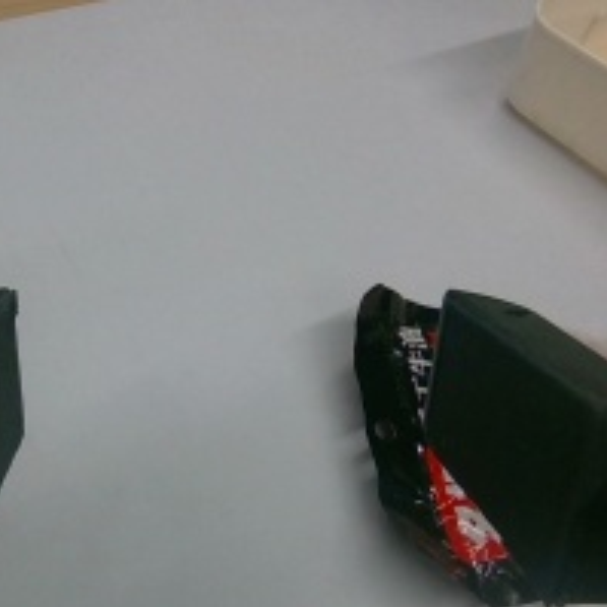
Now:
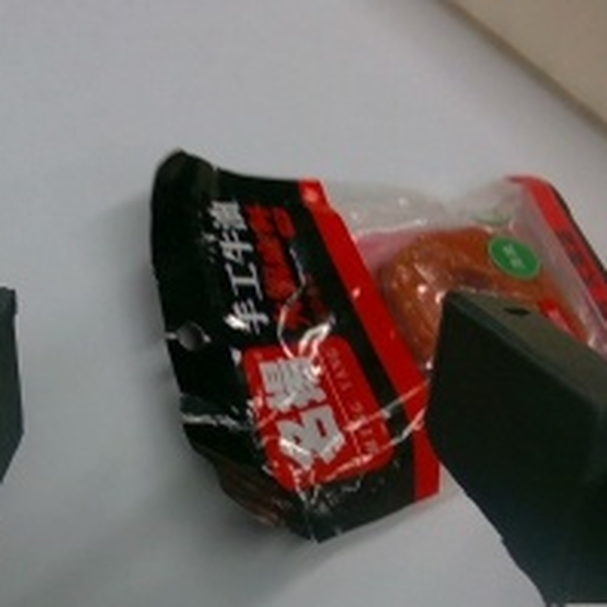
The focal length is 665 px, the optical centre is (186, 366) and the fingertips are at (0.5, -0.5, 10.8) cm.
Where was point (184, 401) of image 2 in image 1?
[380, 480]
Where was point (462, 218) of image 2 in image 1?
out of view
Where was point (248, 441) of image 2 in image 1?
[431, 519]
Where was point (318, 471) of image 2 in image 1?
[491, 550]
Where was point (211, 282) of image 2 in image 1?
[401, 388]
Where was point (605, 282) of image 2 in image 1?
out of view
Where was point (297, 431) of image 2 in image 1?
[472, 515]
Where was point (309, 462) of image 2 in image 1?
[483, 541]
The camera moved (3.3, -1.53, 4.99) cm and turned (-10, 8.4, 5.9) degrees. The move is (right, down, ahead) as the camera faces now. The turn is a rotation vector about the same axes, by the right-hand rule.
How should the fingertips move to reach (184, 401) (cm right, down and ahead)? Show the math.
Match in image 1: (380, 480)
Lens distortion: small
With the camera's turn undone = (380, 480) rotated by (10, -8.4, -5.9) degrees = (280, 346)
Shift in x = 280 − 184 = 96 px
Pixels from centre = 280 − 186 = 94 px
Depth = (focal length × move right − pixels from centre × move ahead) ÷ shift = (665 × 3.3 − 94 × 4.99) ÷ 96 = (2194.5 − 469.06) ÷ 96 = 1725.44 ÷ 96 = 18.0 cm
Right of the camera = (x − centre x) × depth ÷ focal length = (184 − 186) × 18.0 ÷ 665 = -0.1 cm
Down from the camera = (y − centre y) × depth ÷ focal length = (401 − 366) × 18.0 ÷ 665 = 0.9 cm
From the fingertips = (right, down, depth) − fingertips = (-0.1, 0.9, 18.0) − (0.5, -0.5, 10.8) = (-0.6, 1.4, 7.2) cm
Is that point where the fingertips would close? no
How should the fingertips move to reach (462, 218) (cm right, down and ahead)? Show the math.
Match in image 1: out of view, so can't triangulate
Estimated depth ≈ 22.8 cm
Right of the camera = (x − centre x) × depth ÷ focal length = (462 − 186) × 22.8 ÷ 665 = 9.5 cm
Down from the camera = (y − centre y) × depth ÷ focal length = (218 − 366) × 22.8 ÷ 665 = -5.1 cm
From the fingertips = (right, down, depth) − fingertips = (9.5, -5.1, 22.8) − (0.5, -0.5, 10.8) = (9.0, -4.6, 12.0) cm
Is that point where the fingertips would close? no
